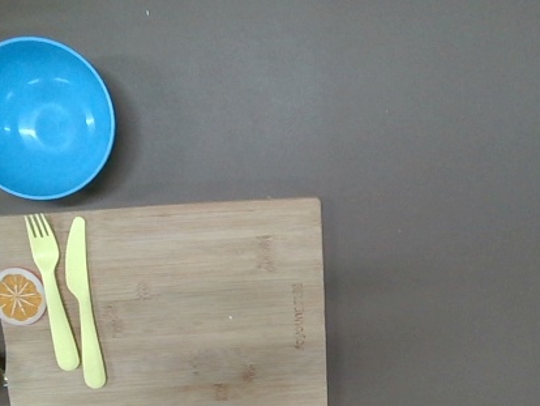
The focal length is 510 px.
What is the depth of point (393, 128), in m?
0.49
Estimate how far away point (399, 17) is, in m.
0.47
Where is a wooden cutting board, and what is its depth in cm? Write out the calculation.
Pixel: (201, 317)
Edge pixels: (2, 330), (324, 310)
Size in pixels = sqrt((324 - 2)**2 + (330 - 310)**2) = 323 px
Real size ~ 32.4 cm
Depth = focal length * real size / size in pixels = 510 * 32.4 / 323 = 51.2 cm
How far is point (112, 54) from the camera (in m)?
0.47
